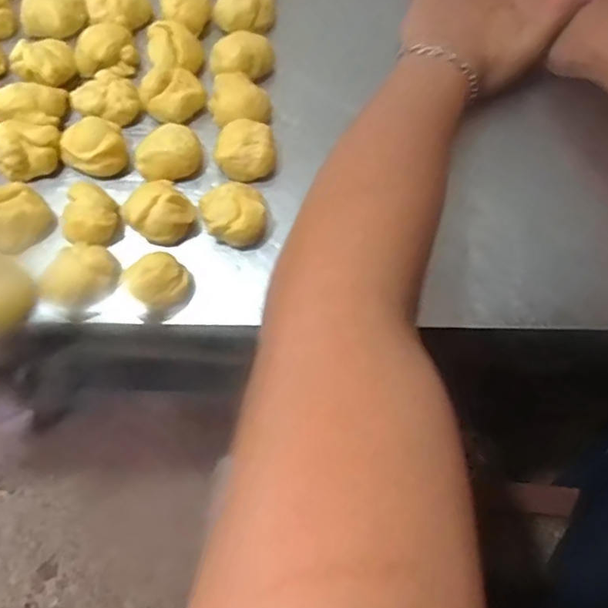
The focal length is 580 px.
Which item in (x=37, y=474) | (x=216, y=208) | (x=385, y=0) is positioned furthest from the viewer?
(x=37, y=474)

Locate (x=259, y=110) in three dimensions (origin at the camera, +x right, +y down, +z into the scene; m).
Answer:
(-0.033, -0.142, 0.423)

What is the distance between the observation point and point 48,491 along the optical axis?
3.553 ft

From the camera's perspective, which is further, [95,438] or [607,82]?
[95,438]

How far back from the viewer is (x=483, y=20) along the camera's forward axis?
0.449 m

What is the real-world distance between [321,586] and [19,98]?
15.70 inches

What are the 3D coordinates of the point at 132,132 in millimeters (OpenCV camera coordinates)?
(-129, -129, 438)

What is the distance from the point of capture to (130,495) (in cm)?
108.1

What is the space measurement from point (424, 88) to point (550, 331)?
0.184m

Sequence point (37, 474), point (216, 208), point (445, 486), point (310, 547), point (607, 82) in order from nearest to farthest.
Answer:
point (310, 547), point (445, 486), point (216, 208), point (607, 82), point (37, 474)

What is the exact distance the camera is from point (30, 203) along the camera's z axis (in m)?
0.394

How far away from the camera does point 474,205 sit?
427 mm

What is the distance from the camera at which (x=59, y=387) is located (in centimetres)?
109.4

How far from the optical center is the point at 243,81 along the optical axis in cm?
42.8

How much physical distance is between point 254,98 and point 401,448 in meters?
0.308

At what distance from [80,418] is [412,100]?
37.50 inches

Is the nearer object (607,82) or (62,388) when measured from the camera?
(607,82)

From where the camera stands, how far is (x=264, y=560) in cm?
17.8

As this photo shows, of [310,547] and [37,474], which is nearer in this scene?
[310,547]

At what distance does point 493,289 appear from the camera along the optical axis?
402 millimetres

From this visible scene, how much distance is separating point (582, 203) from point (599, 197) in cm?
1.3

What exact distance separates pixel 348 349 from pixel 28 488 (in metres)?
1.063

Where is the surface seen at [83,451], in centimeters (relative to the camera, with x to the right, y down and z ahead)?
(-41.3, 27.7, 109.6)
